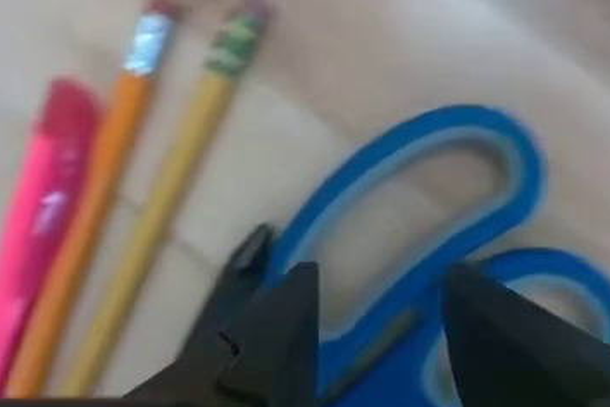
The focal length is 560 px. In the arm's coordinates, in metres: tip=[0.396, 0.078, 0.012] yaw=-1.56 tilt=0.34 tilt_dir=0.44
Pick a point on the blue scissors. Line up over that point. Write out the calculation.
Blue scissors: at (393, 402)
Going straight down, the gripper lands at: (386, 260)
Offset right in the picture: about 0.003 m
Offset up in the picture: about -0.030 m
Picture right, in the arm's axes = (cos(yaw), sin(yaw)) = (cos(-1.56), sin(-1.56)) = (0.011, -1.000)
Picture up, in the arm's axes = (-sin(yaw), cos(yaw)) = (1.000, 0.011)
Move = offset right * picture right + offset up * picture up = 0.003 * (0.011, -1.000) + (-0.030) * (1.000, 0.011) = (-0.030, -0.003) m
Goal = tip + move = (0.396, 0.078) + (-0.030, -0.003) = (0.366, 0.075) m
Length of the move = sqrt((-0.030)^2 + (-0.003)^2) = 0.030 m
Lined up already (within 0.02 m)? 0.030 >= 0.02, so no
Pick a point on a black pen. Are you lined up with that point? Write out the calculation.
Black pen: at (242, 276)
Going straight down, the gripper lands at: (386, 260)
Offset right in the picture: about -0.034 m
Offset up in the picture: about -0.004 m
Picture right, in the arm's axes = (cos(yaw), sin(yaw)) = (cos(-1.56), sin(-1.56)) = (0.011, -1.000)
Picture up, in the arm's axes = (-sin(yaw), cos(yaw)) = (1.000, 0.011)
Move = offset right * picture right + offset up * picture up = -0.034 * (0.011, -1.000) + (-0.004) * (1.000, 0.011) = (-0.004, 0.034) m
Goal = tip + move = (0.396, 0.078) + (-0.004, 0.034) = (0.392, 0.112) m
Length of the move = sqrt((-0.004)^2 + 0.034^2) = 0.034 m
Lined up (within 0.02 m)? 0.034 >= 0.02, so no
